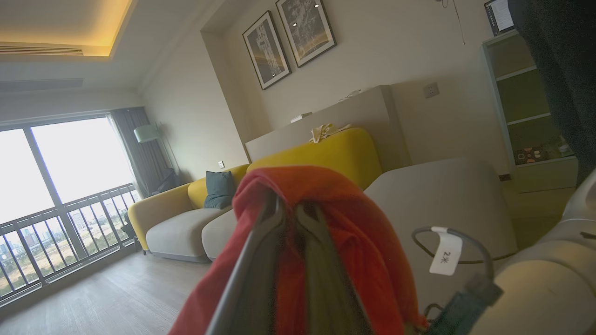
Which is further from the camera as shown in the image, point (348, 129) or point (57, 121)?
point (57, 121)

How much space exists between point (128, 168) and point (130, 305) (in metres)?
2.10

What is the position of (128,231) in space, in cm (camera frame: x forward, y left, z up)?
(276.4, 208.1, -88.8)

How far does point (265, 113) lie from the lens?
2.30 m

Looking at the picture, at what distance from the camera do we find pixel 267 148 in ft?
6.69

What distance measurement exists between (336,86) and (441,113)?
0.77m

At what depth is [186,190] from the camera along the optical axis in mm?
2629

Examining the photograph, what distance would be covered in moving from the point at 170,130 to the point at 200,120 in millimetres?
717

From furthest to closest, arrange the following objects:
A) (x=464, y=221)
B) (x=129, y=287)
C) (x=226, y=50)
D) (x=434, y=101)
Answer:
(x=226, y=50) > (x=129, y=287) > (x=434, y=101) > (x=464, y=221)

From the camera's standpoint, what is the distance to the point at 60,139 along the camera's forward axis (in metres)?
2.55

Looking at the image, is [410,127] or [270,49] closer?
[410,127]

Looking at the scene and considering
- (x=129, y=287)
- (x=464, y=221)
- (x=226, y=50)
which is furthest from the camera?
(x=226, y=50)

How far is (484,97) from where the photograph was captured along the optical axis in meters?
1.31

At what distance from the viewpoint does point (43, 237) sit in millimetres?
2303

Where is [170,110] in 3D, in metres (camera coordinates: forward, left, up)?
(2.845, 1.584, 0.623)

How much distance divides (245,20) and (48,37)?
1.70 meters

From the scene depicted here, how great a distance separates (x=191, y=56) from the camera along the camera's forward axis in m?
2.34

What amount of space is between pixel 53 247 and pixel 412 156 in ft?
12.16

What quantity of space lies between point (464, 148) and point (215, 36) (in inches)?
94.46

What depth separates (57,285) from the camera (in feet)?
7.33

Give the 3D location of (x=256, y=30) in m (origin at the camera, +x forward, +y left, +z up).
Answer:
(2.091, 0.365, 1.198)

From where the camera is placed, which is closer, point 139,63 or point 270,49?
point 270,49

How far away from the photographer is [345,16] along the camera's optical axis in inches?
64.35
